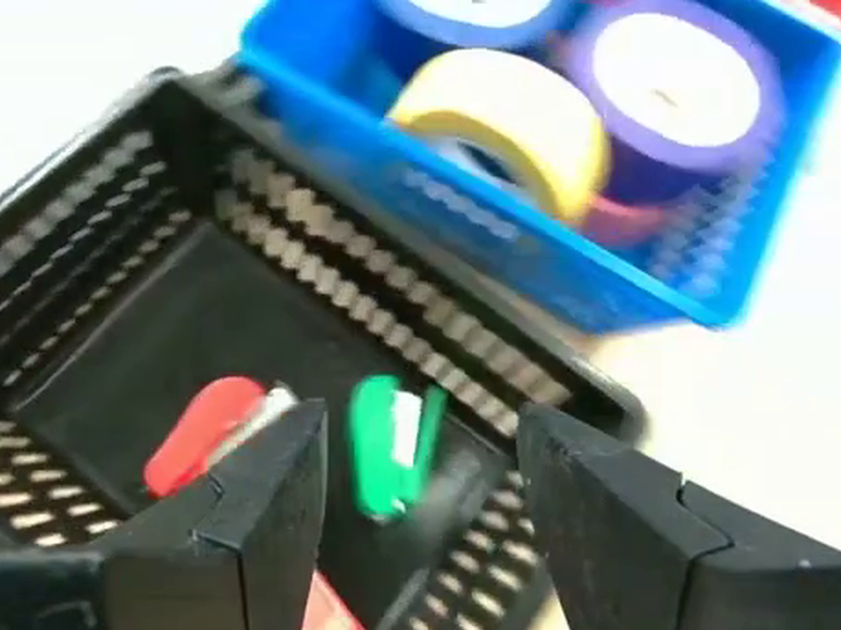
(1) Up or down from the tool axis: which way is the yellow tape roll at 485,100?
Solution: Up
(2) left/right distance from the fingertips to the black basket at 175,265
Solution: Left 7.3 centimeters
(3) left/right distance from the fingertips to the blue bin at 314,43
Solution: Left 2.7 centimeters
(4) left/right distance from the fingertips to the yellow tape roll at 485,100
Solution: Right 1.8 centimeters
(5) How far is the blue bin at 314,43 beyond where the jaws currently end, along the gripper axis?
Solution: 9.4 centimeters
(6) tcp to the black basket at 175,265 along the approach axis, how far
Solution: 8.9 centimeters
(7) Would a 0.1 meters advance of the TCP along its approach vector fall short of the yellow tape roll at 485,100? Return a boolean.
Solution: False
